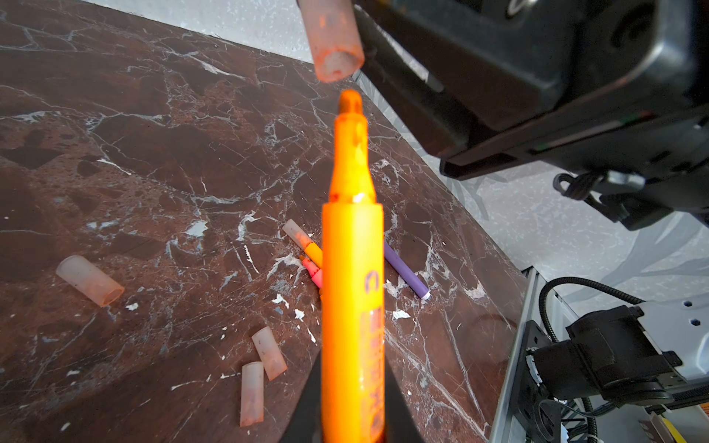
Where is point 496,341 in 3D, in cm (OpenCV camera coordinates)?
(21.9, 17.4, 38.0)

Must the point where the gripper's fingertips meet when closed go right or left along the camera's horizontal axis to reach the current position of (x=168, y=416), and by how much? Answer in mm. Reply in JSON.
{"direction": "left", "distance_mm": 118}

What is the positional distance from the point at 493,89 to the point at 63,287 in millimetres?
267

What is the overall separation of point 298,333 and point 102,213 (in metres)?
0.189

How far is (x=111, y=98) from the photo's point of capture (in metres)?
0.272

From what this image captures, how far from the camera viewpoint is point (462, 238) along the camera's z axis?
52.1 centimetres

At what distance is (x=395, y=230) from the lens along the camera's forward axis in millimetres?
409

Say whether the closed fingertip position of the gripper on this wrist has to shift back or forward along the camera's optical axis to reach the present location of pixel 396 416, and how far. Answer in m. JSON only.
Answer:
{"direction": "back", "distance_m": 0.032}

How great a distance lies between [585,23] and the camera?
63 mm

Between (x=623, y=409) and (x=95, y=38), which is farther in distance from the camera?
(x=623, y=409)

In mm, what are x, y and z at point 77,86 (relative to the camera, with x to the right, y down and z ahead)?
(-288, -131, 260)

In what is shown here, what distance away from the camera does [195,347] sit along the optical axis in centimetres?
18.7

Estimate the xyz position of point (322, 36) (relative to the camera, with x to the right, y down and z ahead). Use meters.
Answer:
(-0.009, -0.051, 0.075)

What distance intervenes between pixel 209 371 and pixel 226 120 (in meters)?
0.296

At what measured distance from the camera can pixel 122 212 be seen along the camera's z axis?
214 millimetres

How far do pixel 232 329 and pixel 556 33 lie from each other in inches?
9.67

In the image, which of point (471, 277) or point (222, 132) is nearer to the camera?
point (222, 132)

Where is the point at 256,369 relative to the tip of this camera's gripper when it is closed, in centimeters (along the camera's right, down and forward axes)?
(-7.3, 5.6, 9.6)

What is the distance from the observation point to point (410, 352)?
0.286m

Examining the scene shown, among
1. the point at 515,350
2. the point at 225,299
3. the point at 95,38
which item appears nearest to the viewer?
the point at 225,299

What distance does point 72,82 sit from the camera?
0.849 feet

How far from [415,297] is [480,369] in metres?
0.120

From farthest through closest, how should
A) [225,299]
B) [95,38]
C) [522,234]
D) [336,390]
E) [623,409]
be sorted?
1. [522,234]
2. [623,409]
3. [95,38]
4. [225,299]
5. [336,390]

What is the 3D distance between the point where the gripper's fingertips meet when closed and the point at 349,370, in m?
0.041

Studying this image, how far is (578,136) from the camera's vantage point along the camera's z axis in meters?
0.072

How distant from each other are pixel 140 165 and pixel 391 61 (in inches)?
10.78

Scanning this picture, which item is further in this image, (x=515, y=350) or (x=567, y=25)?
(x=515, y=350)
